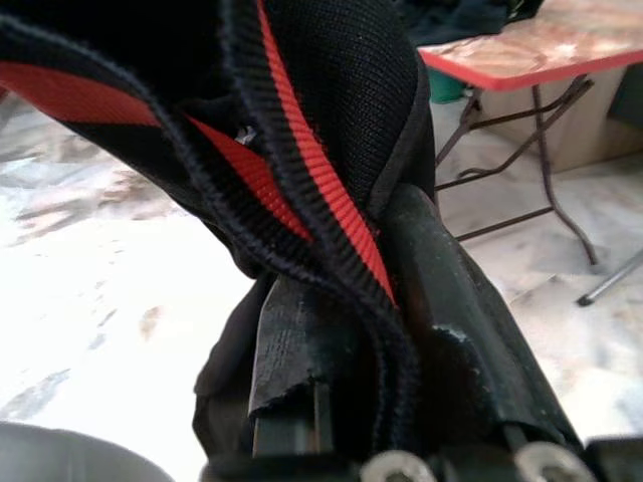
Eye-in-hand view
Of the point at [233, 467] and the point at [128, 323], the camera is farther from the point at [128, 323].
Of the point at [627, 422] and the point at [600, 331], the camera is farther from the point at [600, 331].
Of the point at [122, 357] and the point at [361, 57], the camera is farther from the point at [122, 357].
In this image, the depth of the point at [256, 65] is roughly 2.7 inches.
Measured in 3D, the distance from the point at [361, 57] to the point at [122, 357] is 42.4 inches.
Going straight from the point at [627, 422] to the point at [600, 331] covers 8.6 inches.
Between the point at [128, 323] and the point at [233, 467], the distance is 44.8 inches.
